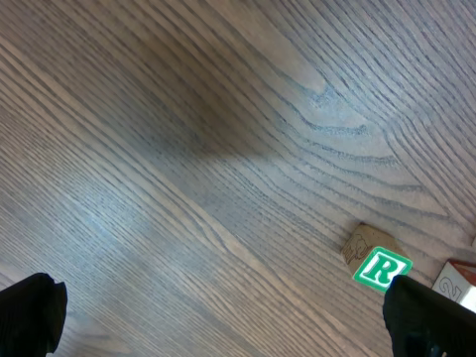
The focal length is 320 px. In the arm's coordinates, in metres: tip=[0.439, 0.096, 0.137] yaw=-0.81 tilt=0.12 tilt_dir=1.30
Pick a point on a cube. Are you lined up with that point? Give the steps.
Cube: pixel (466, 283)
Spot straight below the gripper: (225, 157)
Offset right in the picture ≈ 0.172 m
Offset up in the picture ≈ -0.078 m
Picture right, in the arm's axes = (cos(yaw), sin(yaw)) = (cos(-0.81), sin(-0.81)) = (0.689, -0.724)
Picture up, in the arm's axes = (-sin(yaw), cos(yaw)) = (0.724, 0.689)
Move = offset right × picture right + offset up × picture up = 0.172 × (0.689, -0.724) + (-0.078) × (0.724, 0.689) = (0.062, -0.178) m
New position = tip + move = (0.439, 0.096) + (0.062, -0.178) = (0.501, -0.082) m
Distance to move = √(0.062² + (-0.178)²) = 0.188 m
Lined up (within 0.02 m)? 0.188 ≥ 0.02, so no
